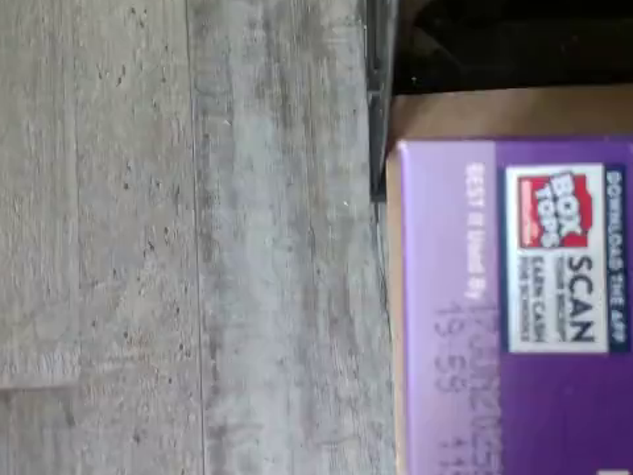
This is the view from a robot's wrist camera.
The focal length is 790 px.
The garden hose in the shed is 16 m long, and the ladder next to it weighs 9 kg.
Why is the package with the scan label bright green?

It isn't green; the package with the scan label is purple.

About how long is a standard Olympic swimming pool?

An Olympic swimming pool is 50 metres long.

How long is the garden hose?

16 m

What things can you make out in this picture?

A purple box with a Box Tops label, a tan edge beside it, a dark area at the top right, and grey wood-look planks.

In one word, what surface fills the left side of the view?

Floor

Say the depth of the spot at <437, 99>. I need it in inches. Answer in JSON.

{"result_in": 12}

